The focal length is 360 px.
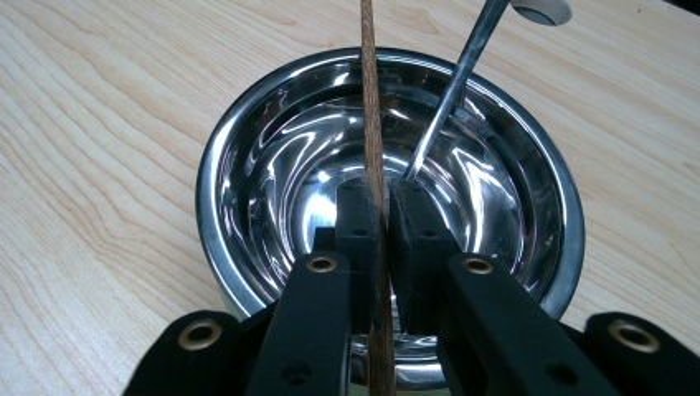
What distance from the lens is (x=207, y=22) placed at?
239 millimetres

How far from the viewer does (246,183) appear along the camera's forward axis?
138 mm

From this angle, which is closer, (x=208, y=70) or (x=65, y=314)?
(x=65, y=314)

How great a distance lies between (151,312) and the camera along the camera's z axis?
0.487 ft

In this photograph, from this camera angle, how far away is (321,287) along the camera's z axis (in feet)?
0.212

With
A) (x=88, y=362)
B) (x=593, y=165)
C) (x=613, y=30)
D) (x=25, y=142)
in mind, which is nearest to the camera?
(x=88, y=362)

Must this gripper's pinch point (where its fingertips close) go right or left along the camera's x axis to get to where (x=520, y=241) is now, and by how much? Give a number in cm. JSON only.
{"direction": "right", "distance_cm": 5.8}

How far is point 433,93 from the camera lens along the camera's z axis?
16.4 centimetres

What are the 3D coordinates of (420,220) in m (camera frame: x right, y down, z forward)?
(0.016, 0.005, 0.083)

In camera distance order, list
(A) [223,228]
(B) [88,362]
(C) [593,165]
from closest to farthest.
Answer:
(A) [223,228] → (B) [88,362] → (C) [593,165]

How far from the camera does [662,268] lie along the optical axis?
17.8 centimetres

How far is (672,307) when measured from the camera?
16.8 cm

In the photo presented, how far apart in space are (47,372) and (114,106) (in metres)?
0.134

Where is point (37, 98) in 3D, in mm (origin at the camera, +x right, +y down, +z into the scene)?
(-172, -55, 197)

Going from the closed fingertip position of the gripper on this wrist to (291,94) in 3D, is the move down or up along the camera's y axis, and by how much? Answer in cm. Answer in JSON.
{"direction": "up", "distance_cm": 5.0}

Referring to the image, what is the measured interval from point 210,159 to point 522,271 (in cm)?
12.0

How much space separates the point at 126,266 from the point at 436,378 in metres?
0.138

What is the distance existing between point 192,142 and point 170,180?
2.5cm

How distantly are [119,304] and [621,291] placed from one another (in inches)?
8.95

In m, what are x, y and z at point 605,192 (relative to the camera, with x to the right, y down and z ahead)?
(0.142, -0.003, 0.198)

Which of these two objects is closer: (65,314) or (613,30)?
(65,314)

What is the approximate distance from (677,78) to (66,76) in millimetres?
398

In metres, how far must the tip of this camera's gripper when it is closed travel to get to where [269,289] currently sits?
0.041

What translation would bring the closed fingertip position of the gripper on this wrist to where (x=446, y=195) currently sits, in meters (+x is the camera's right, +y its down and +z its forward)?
(0.036, -0.008, 0.053)

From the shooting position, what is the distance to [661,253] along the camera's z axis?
18.2 cm

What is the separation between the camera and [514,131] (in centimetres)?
15.0

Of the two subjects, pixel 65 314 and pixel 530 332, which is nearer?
pixel 530 332
